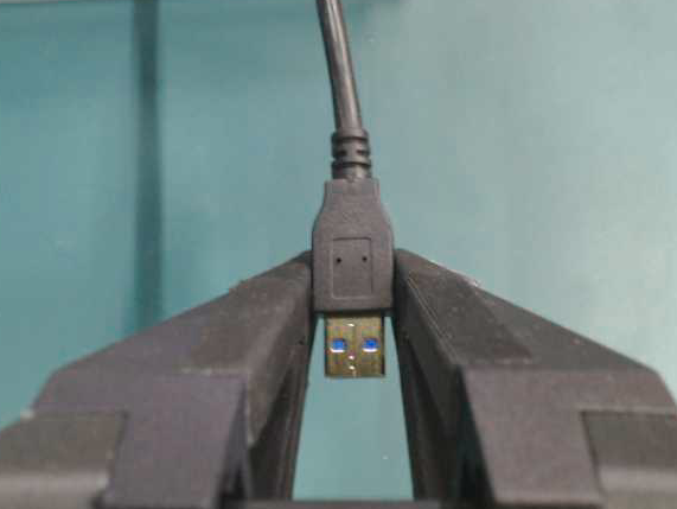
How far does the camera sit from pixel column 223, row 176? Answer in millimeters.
214
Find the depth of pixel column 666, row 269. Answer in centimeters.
24.4
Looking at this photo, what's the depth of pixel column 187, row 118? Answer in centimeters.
21.3
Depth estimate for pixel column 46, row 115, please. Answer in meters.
0.204
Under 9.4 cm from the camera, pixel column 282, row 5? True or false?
False.
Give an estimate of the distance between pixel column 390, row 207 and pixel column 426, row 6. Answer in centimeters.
6.3
